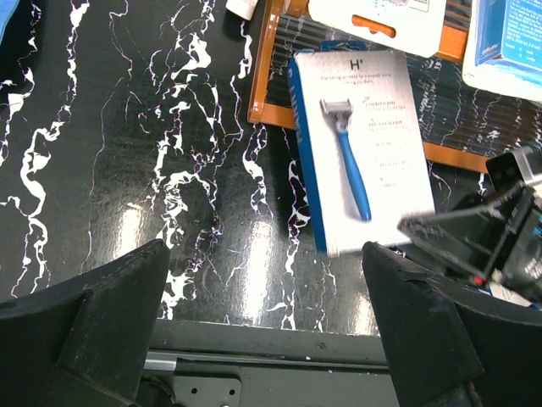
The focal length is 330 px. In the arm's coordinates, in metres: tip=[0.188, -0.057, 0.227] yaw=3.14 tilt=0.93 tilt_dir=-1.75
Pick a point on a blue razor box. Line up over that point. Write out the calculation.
Blue razor box: pixel (509, 23)
Going straight down, the gripper lands at: (224, 232)
Gap right in the picture ≈ 0.184 m
Gap up in the picture ≈ 0.155 m
Picture right, in the arm's axes = (cos(yaw), sin(yaw)) = (cos(3.14), sin(3.14)) = (-1.000, 0.002)
Picture up, in the arm's axes = (-sin(yaw), cos(yaw)) = (-0.002, -1.000)
Move = gap right * picture right + gap up * picture up = 0.184 * (-1.000, 0.002) + 0.155 * (-0.002, -1.000) = (-0.184, -0.155) m
New position = tip + move = (0.188, -0.057) + (-0.184, -0.155) = (0.004, -0.212) m
Distance to move = sqrt((-0.184)^2 + (-0.155)^2) = 0.241 m
Lined up before moving (within 0.02 m)? 0.241 >= 0.02, so no
